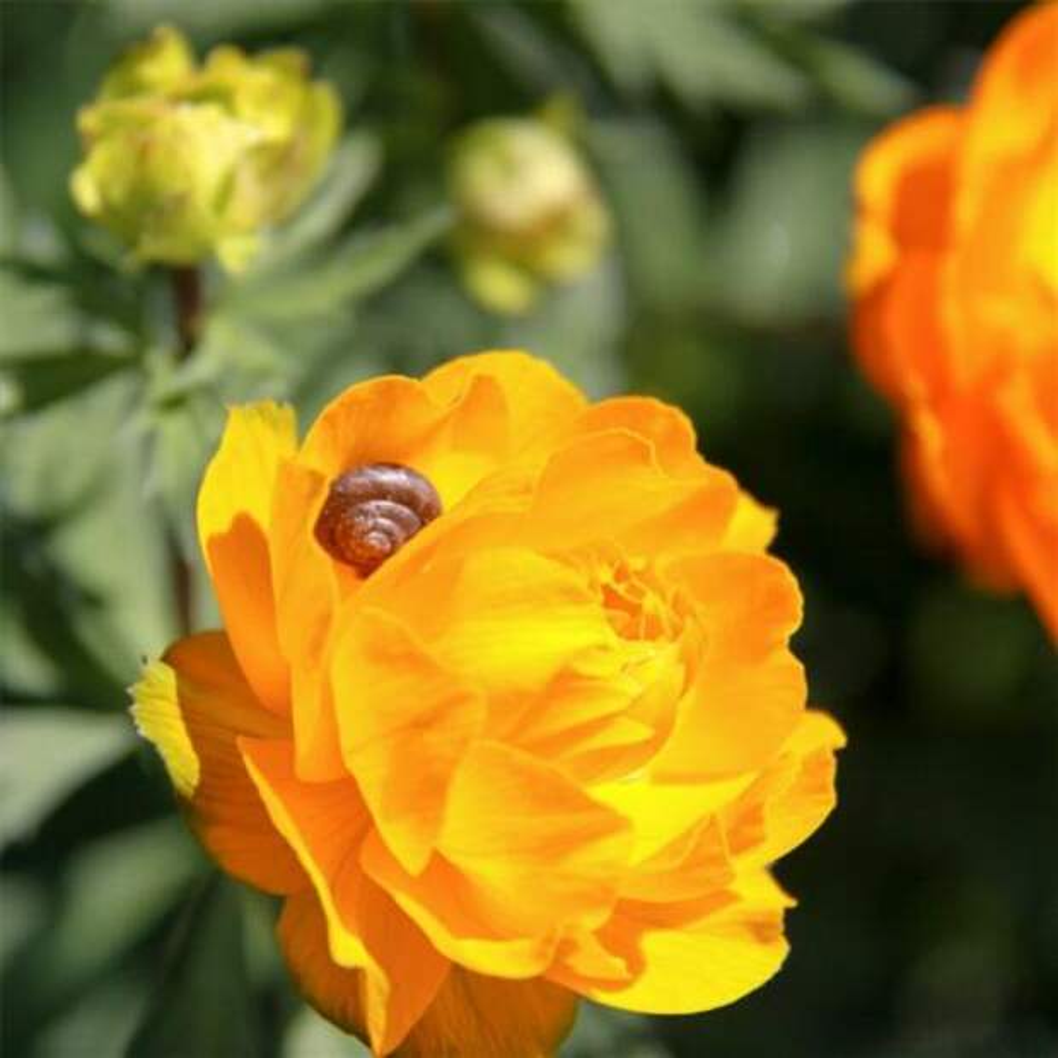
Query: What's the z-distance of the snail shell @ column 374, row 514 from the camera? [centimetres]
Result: 26.0 cm.
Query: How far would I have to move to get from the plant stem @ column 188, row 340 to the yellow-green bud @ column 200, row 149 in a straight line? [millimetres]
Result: 23 mm.
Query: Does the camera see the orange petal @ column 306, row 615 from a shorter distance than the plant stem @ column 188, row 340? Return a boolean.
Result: True
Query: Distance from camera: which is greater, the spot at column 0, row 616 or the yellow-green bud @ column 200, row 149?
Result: The spot at column 0, row 616.
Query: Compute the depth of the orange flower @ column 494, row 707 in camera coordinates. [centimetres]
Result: 25.7 cm.
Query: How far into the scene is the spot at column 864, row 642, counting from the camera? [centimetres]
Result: 41.1 cm.
